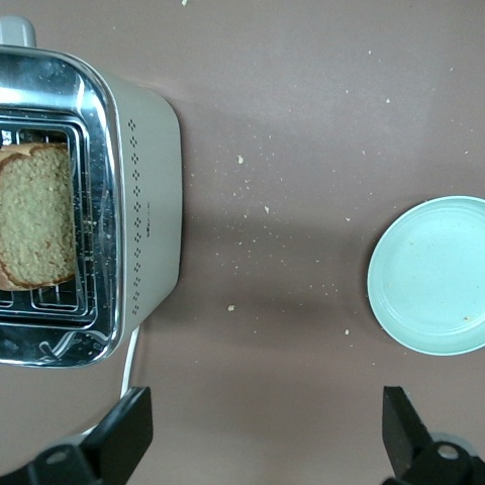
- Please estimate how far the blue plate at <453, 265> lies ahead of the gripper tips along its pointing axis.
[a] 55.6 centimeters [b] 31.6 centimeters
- b
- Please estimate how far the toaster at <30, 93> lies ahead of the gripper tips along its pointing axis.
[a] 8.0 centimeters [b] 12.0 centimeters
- b
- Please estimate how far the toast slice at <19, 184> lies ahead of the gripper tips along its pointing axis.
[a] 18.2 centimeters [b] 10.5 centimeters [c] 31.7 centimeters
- b
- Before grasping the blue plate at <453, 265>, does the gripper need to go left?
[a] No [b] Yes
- a
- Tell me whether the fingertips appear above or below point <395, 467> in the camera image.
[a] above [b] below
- a
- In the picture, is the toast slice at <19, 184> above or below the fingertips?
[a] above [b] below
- a
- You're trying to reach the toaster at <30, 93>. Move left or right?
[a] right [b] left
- b
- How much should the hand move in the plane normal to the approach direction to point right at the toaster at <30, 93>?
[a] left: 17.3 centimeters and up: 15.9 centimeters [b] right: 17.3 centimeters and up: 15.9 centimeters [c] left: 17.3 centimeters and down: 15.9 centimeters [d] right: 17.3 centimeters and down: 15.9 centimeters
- a
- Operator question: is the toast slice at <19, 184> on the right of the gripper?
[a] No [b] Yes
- a
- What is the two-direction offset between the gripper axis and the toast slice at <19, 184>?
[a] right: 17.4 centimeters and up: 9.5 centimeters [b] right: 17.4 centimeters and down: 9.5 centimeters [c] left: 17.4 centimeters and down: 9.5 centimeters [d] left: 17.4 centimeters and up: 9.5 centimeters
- d
